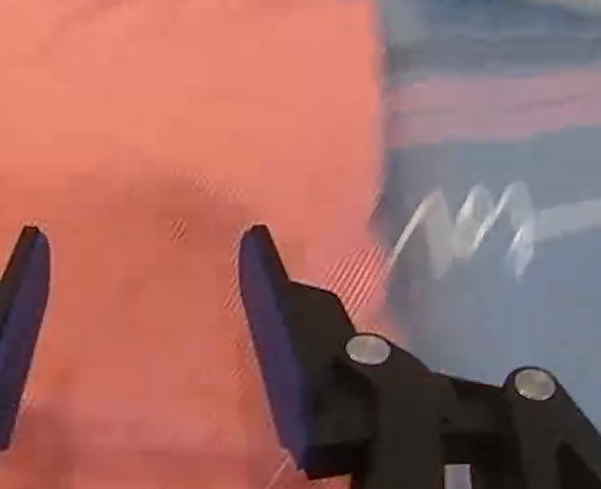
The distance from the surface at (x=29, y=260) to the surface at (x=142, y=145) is 86 millimetres.
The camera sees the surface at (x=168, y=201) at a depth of 170 millimetres.
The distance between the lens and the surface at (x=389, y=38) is 212 millimetres.
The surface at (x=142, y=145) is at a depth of 179 millimetres.
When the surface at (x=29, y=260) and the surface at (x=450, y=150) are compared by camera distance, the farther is the surface at (x=450, y=150).
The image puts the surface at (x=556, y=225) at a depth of 179 millimetres.
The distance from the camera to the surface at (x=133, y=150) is 178 millimetres.
